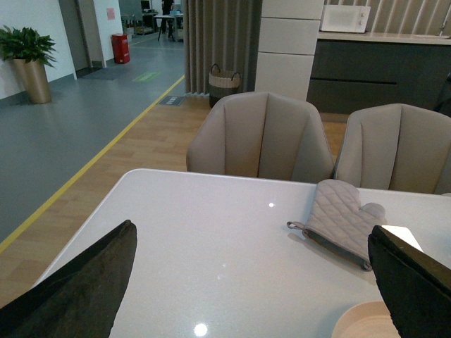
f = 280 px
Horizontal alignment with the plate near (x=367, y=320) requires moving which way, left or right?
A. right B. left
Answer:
A. right
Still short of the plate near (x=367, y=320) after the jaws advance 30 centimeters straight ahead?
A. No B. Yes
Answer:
A. No
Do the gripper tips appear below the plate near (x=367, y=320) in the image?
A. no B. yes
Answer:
A. no
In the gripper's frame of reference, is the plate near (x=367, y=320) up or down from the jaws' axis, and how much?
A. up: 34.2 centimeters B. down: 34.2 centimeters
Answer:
B. down: 34.2 centimeters
